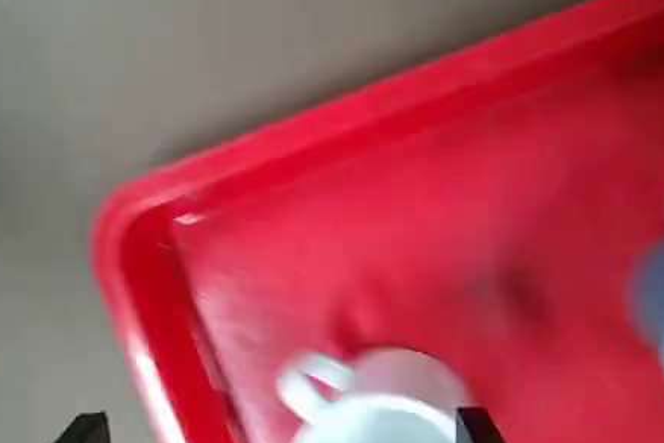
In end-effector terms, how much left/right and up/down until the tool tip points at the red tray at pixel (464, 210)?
right by 7.4 centimeters, up by 4.1 centimeters
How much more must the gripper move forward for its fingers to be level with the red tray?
around 11.9 centimeters
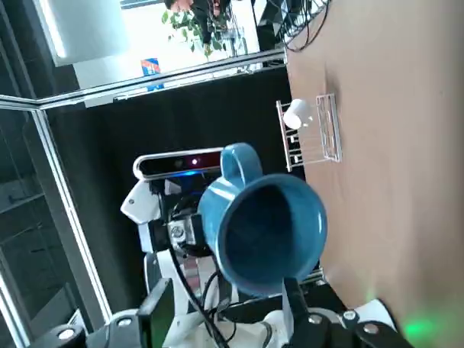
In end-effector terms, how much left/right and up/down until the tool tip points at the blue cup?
right by 2.4 centimeters, up by 1.8 centimeters
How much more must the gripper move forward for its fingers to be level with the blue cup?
around 7.4 centimeters
